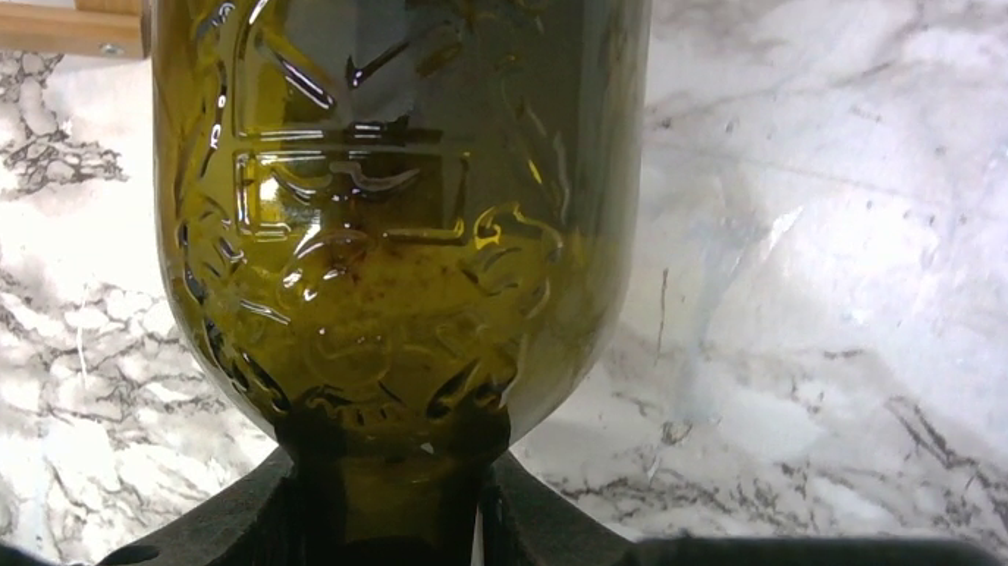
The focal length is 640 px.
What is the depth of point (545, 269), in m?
0.095
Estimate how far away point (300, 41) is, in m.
0.084
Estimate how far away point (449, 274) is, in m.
0.091
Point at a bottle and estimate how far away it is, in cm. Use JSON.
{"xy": [399, 131], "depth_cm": 8.6}
